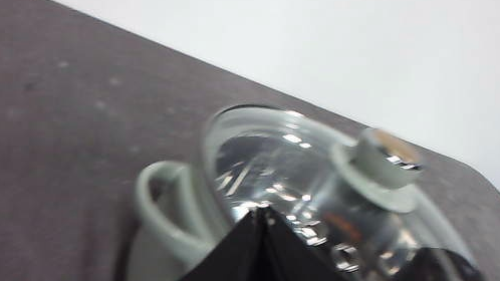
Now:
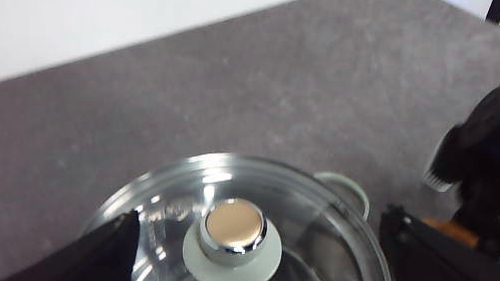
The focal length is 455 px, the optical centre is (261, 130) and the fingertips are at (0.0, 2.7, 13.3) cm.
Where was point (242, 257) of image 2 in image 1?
[394, 170]
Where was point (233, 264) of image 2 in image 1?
[378, 176]
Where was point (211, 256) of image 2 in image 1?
[361, 160]
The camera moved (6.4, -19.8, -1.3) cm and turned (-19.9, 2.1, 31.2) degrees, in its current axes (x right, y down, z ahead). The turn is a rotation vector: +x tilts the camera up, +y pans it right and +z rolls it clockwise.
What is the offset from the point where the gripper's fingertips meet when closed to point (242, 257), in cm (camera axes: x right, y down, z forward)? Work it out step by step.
Match in image 1: (394, 170)
Lens distortion: small
Without the rotation = (394, 170) rotated by (19.9, -2.1, -31.2) degrees = (342, -58)
Parallax in y = -58 - 257 = -315 px
Pixels from centre = -58 - 130 = -188 px
Depth = (focal length * move down - pixels from centre * move ahead) / parallax = (455 * (-19.8) - (-188) * (-1.3)) / (-315) = (-9009 - 244.4) / (-315) = -9253.4 / (-315) = 29.4 cm
Right of the camera = (x - centre x) * depth / focal length = (242 - 261) * 29.4 / 455 = -1.2 cm
Down from the camera = (y - centre y) * depth / focal length = (257 - 130) * 29.4 / 455 = 8.2 cm
Offset = (right, down, depth) - fingertips = (-1.2, 8.2, 29.4) - (0.0, 2.7, 13.3) = (-1.2, 5.5, 16.1) cm
Between the fingers? no
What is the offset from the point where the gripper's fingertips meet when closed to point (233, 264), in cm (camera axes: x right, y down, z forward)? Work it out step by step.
Match in image 1: (378, 176)
Lens distortion: small
Without the rotation = (378, 176) rotated by (19.9, -2.1, -31.2) degrees = (330, -43)
Parallax in y = -43 - 264 = -307 px
Pixels from centre = -43 - 130 = -173 px
Depth = (focal length * move down - pixels from centre * move ahead) / parallax = (455 * (-19.8) - (-173) * (-1.3)) / (-307) = (-9009 - 224.9) / (-307) = -9233.9 / (-307) = 30.1 cm
Right of the camera = (x - centre x) * depth / focal length = (233 - 261) * 30.1 / 455 = -1.9 cm
Down from the camera = (y - centre y) * depth / focal length = (264 - 130) * 30.1 / 455 = 8.9 cm
Offset = (right, down, depth) - fingertips = (-1.9, 8.9, 30.1) - (0.0, 2.7, 13.3) = (-1.9, 6.2, 16.8) cm
Between the fingers? no
